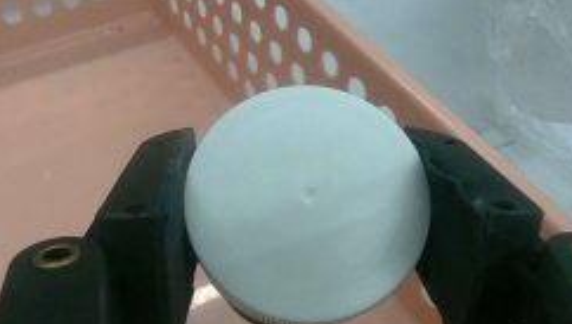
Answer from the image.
Input: Guess how far the white cap at (306, 204) is from the lens.
Output: 7.7 centimeters
Input: Point (310, 249) nearer to the lens than point (102, 162)? Return a boolean.
Output: true
Input: I want to know how far point (497, 216) is from the camera.
Output: 6.6 centimeters
Input: distance from camera to point (143, 268)?
Output: 6.9 centimeters
Input: How far is point (310, 249) to the white cap at (306, 204)?
Output: 0.7 centimeters
